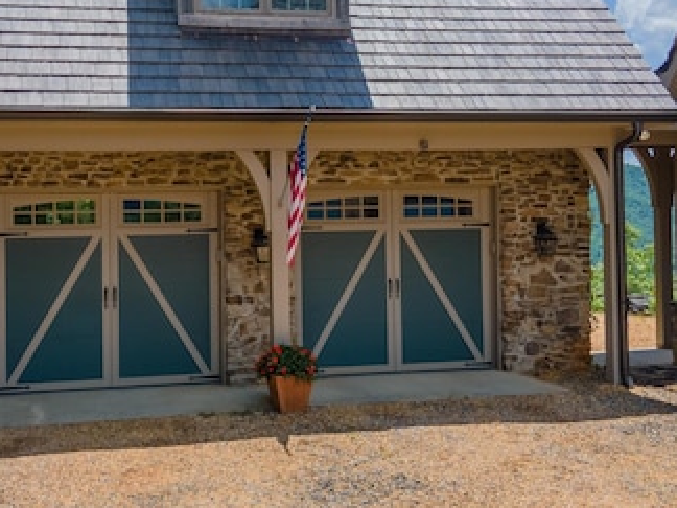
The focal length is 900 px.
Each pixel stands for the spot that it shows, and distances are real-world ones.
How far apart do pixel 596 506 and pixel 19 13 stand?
696 centimetres

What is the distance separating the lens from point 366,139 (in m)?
9.38

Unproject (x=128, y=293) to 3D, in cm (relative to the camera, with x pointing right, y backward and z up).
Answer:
(-229, -969, -43)

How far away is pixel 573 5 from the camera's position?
36.0ft

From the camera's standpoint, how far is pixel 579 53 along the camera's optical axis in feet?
33.9

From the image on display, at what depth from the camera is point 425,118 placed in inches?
359

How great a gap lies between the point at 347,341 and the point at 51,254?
3486 millimetres

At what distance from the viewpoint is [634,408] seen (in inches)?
365

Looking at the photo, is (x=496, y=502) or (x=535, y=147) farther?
(x=535, y=147)

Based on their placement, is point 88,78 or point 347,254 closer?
point 88,78

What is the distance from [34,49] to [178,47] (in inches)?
57.7

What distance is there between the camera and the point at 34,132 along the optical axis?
328 inches

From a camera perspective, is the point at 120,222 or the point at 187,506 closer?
the point at 187,506

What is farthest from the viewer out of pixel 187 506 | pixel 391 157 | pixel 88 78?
pixel 391 157

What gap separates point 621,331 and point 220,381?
14.8 ft

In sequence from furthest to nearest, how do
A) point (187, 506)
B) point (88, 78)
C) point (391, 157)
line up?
point (391, 157) → point (88, 78) → point (187, 506)

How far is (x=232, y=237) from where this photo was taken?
974 cm

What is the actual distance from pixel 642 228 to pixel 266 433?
22520mm

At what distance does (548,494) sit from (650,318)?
38.9 ft

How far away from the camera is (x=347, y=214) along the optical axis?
1037 centimetres

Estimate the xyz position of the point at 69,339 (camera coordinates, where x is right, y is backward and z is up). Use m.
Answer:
(-2.88, -9.51, -0.92)

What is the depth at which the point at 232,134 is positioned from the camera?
29.2 feet

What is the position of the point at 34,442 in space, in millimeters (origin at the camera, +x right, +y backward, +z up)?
(-2605, -7619, -1609)
